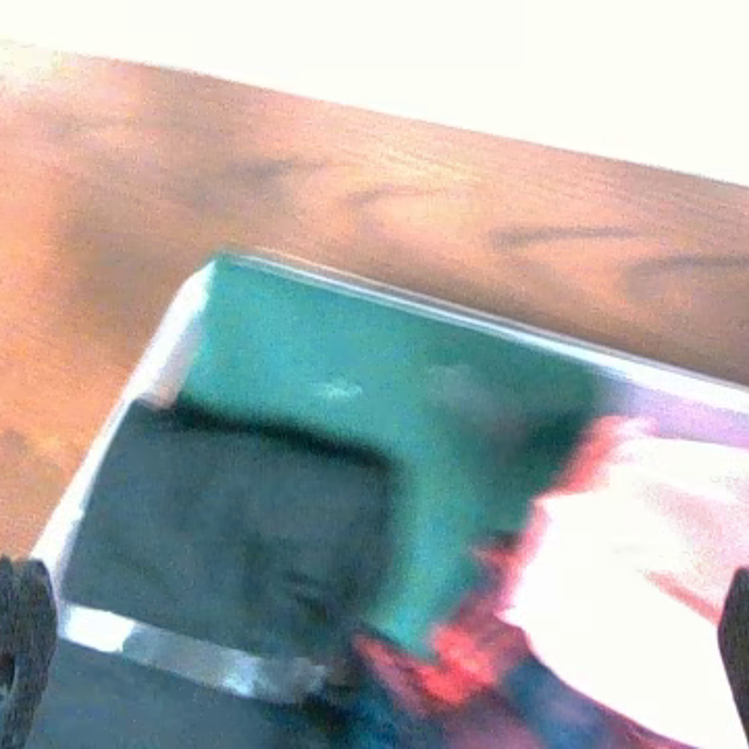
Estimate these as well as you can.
**Question:** If this photo were cropped to just its left half, would most of the pink garment near (673, 510) survive the crop?
**Answer:** No.

**Question:** If the arm reached for the image centre instead of the pink garment near (673, 510), which way would it need to shift to reach the pink garment near (673, 510), left or right?
**Answer:** Right.

